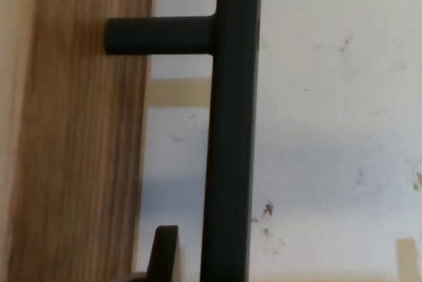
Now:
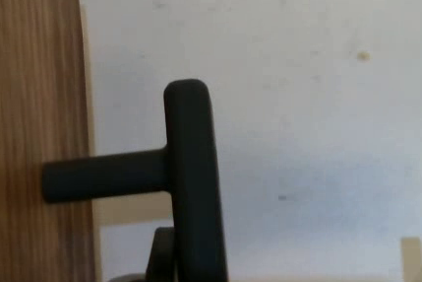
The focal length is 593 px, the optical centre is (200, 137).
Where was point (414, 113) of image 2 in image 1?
out of view
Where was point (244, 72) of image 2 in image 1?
out of view
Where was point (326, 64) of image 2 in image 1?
out of view
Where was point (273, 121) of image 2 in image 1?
out of view
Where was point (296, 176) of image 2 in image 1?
out of view
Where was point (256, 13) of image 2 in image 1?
out of view
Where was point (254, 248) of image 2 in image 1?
out of view
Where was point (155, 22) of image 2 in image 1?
out of view
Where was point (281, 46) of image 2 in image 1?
out of view
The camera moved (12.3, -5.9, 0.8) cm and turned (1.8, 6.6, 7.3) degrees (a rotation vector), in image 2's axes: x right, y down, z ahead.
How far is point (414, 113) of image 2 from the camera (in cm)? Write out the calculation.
In image 1: out of view, so can't triangulate
Estimated depth ≈ 24.7 cm
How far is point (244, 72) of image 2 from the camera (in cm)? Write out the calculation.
In image 1: out of view, so can't triangulate
Estimated depth ≈ 26.2 cm
